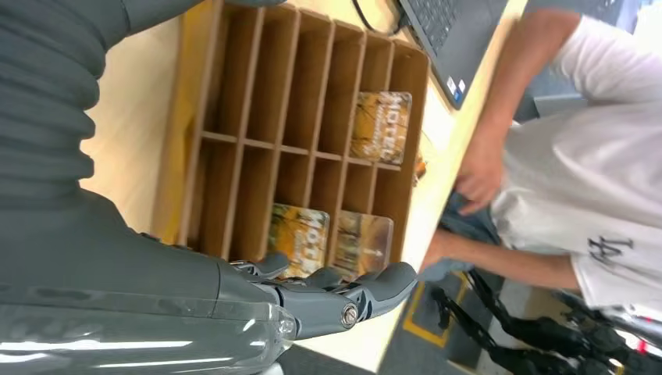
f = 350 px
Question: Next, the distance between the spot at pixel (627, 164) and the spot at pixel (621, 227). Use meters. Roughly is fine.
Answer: 0.11

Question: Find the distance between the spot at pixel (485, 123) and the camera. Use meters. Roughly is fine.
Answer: 0.61

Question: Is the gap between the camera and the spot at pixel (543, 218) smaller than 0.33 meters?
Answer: no

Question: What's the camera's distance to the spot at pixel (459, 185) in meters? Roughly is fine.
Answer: 0.63

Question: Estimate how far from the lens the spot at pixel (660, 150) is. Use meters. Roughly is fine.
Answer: 0.57

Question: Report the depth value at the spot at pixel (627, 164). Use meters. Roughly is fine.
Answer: 0.59

